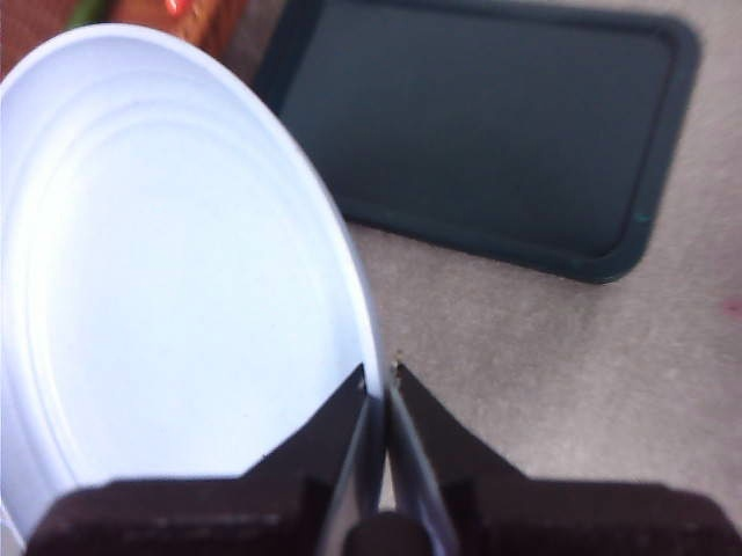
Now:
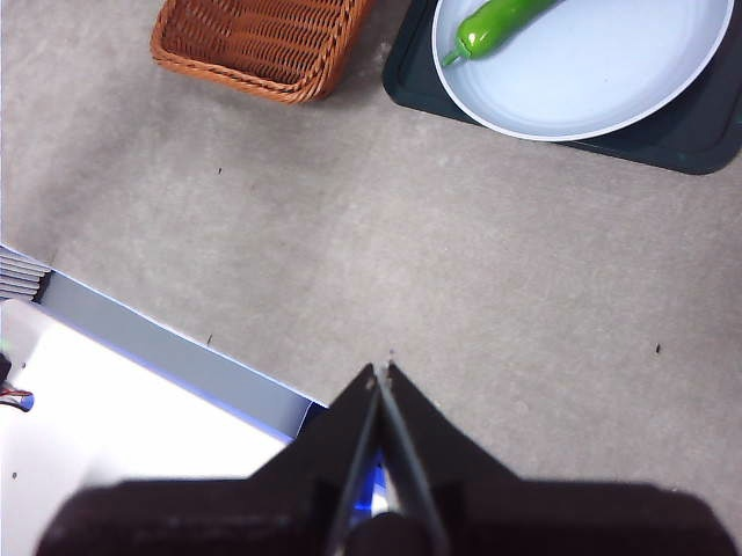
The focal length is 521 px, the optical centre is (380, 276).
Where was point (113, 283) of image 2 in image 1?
out of view
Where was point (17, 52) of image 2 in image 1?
out of view
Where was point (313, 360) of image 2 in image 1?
hidden
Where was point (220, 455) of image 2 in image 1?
out of view
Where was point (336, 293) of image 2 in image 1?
hidden
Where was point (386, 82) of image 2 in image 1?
hidden
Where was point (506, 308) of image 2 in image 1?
hidden
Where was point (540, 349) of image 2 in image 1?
hidden
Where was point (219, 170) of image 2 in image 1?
hidden
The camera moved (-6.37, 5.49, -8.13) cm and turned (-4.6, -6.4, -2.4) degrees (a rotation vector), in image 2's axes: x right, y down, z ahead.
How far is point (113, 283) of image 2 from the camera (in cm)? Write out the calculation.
Match in image 1: out of view, so can't triangulate
Estimated depth ≈ 50.9 cm
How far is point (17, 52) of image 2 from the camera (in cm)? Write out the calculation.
Match in image 1: out of view, so can't triangulate
Estimated depth ≈ 64.2 cm
